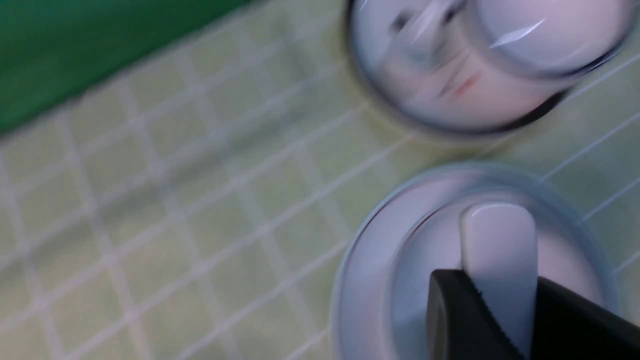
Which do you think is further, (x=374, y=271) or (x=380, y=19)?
(x=380, y=19)

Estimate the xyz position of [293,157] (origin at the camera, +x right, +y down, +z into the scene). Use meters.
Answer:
(-0.020, -0.019, 0.312)

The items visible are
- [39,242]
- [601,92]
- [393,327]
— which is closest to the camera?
[393,327]

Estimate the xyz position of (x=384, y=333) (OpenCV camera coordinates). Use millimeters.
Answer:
(37, 88, 267)

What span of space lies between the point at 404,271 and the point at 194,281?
0.132 m

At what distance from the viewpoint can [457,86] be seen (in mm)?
299

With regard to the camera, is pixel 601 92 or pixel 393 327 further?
pixel 601 92

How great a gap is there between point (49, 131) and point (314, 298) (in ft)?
0.710

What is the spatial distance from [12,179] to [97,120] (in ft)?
0.220

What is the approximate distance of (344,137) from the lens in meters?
0.317

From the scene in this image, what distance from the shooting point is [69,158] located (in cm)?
31.0

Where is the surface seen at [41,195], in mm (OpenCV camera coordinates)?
(-188, 6, 304)

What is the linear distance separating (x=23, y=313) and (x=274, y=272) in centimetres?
15.7

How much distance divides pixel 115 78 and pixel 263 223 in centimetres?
15.2

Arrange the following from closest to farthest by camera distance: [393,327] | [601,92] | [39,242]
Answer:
[393,327]
[39,242]
[601,92]

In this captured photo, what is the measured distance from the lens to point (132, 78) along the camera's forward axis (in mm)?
326

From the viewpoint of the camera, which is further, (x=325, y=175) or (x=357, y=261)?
(x=325, y=175)

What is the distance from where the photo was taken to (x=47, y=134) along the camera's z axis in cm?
31.5

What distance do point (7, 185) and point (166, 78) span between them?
0.128 meters

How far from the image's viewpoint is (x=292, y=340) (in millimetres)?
278

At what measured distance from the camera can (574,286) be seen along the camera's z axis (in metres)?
0.282

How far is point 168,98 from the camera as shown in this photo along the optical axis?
0.322m

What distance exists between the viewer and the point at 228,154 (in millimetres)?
312
